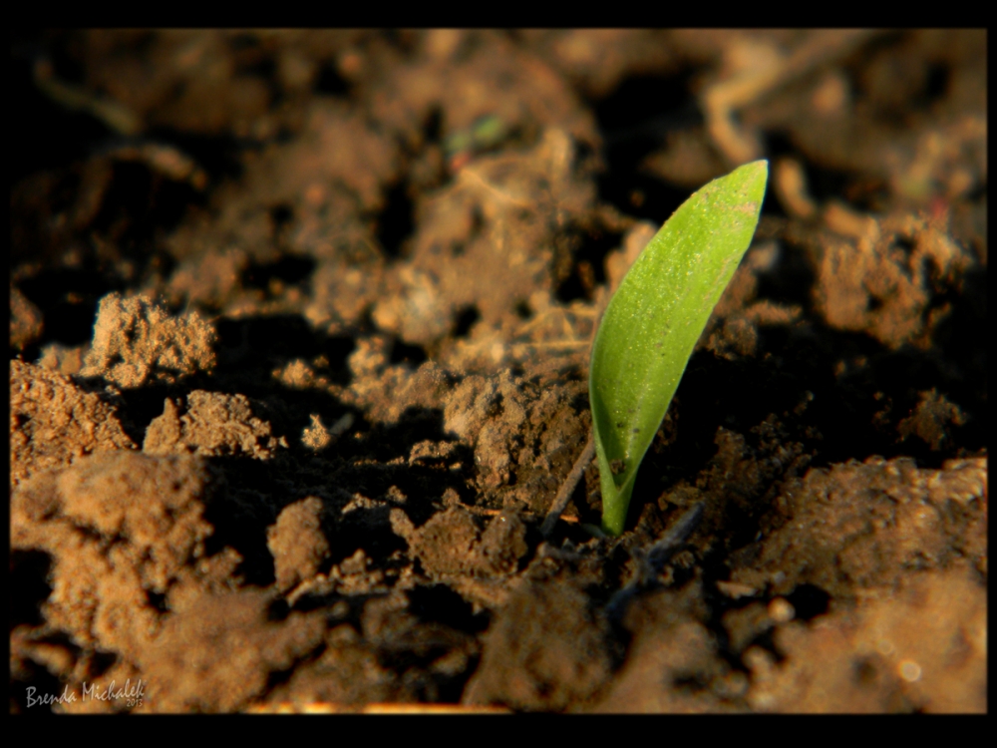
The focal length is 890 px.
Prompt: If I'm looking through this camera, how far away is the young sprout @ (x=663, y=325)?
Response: 9.5 cm

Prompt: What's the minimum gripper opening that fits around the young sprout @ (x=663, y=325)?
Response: 1.0 cm

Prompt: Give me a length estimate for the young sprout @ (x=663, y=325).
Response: 4.2 cm

